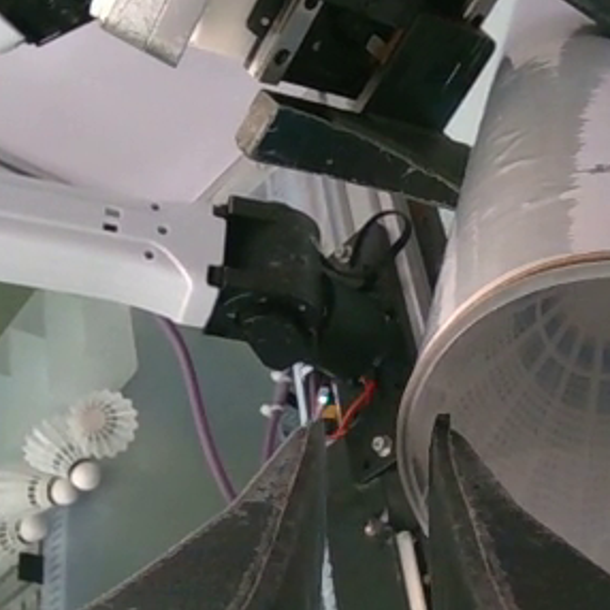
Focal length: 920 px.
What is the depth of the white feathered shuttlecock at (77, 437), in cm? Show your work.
Physical size ≈ 11.8 cm
Edge pixels: (28, 462), (133, 410)
Size in the image = √((133 − 28)² + (462 − 410)²) = 117 px
Depth = focal length × physical size ÷ size in the image = 920 × 11.8 ÷ 117 = 92.8 cm
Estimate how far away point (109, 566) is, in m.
0.81
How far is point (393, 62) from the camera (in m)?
0.31
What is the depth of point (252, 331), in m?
0.56
